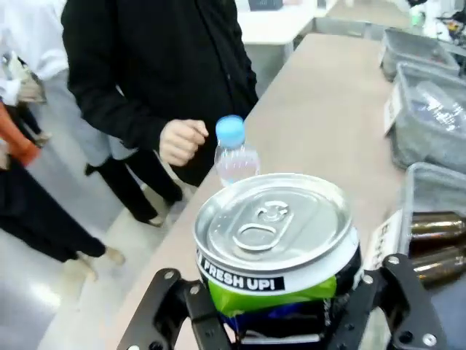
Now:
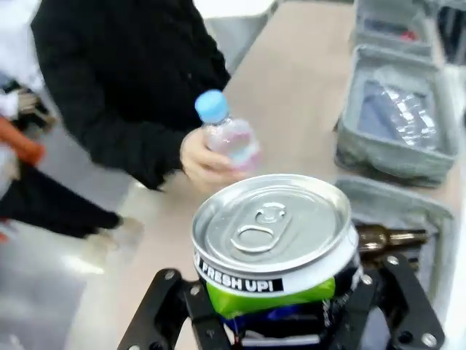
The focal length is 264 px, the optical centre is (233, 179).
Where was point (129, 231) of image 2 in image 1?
[110, 261]
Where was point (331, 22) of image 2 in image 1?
[358, 52]
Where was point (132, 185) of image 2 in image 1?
[121, 214]
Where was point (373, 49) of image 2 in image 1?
[413, 67]
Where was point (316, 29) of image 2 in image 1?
[346, 56]
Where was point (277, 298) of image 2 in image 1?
moved
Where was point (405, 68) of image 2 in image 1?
[438, 88]
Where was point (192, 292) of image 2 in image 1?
on the gripper
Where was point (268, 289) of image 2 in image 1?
moved
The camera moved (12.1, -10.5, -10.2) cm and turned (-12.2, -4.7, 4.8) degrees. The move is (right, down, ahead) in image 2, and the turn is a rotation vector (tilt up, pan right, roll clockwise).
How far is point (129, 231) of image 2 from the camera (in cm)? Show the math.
Match in image 1: (110, 261)
Lens distortion: too large to triangulate
Estimated depth ≈ 154.5 cm
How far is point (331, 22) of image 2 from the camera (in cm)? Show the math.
Match in image 1: (358, 52)
Lens distortion: too large to triangulate
Estimated depth ≈ 71.9 cm
